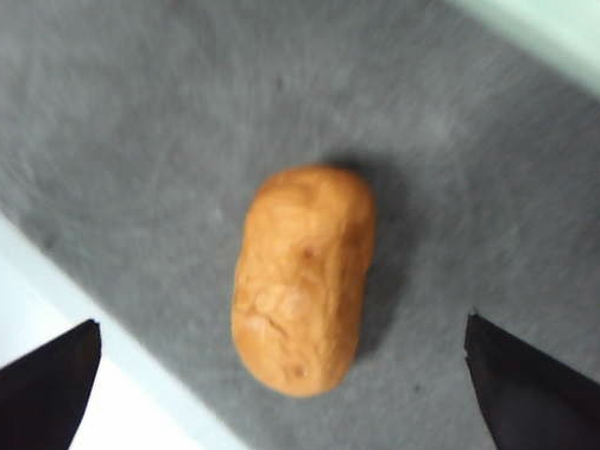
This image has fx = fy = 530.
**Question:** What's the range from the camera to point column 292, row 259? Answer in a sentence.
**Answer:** Relative to the camera, point column 292, row 259 sits at a depth of 194 mm.

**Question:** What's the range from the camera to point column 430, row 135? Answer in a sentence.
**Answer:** Relative to the camera, point column 430, row 135 sits at a depth of 232 mm.

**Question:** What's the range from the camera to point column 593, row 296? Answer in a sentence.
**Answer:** Relative to the camera, point column 593, row 296 sits at a depth of 219 mm.

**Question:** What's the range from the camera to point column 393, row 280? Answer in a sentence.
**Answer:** Relative to the camera, point column 393, row 280 sits at a depth of 238 mm.

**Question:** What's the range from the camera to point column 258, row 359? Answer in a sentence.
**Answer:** Relative to the camera, point column 258, row 359 sits at a depth of 202 mm.

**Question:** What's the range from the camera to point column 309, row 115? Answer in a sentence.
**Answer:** Relative to the camera, point column 309, row 115 sits at a depth of 244 mm.

